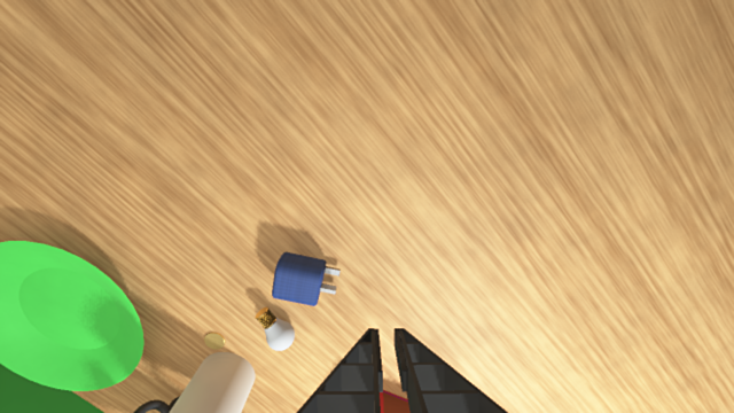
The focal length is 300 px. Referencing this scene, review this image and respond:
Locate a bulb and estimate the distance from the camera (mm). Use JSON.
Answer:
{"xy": [275, 329], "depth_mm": 327}

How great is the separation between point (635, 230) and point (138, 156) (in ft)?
1.653

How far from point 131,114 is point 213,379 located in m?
0.287

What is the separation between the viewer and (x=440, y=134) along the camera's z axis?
0.280m

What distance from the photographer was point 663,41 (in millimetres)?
252

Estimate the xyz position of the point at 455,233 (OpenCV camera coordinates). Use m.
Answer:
(0.093, 0.028, 0.312)

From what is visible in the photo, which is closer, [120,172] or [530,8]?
[530,8]

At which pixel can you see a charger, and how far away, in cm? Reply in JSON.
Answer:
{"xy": [302, 279], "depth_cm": 29.3}

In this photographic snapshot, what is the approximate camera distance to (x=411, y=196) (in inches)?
11.83

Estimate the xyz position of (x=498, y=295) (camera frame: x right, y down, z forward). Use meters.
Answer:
(0.147, 0.099, 0.336)

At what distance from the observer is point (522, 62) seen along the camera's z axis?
0.259 m

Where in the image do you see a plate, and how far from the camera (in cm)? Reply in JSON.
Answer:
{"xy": [64, 320], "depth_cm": 35.3}

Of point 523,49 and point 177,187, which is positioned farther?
point 177,187

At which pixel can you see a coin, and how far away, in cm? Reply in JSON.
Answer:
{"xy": [215, 340], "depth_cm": 36.1}

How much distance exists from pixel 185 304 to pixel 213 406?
0.371ft

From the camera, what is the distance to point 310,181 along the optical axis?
0.297 m

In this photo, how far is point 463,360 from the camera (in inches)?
14.44

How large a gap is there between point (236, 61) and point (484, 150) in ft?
0.782

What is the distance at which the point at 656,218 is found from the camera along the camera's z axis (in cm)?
30.3

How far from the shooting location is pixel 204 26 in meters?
0.255

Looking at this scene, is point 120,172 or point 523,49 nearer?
point 523,49
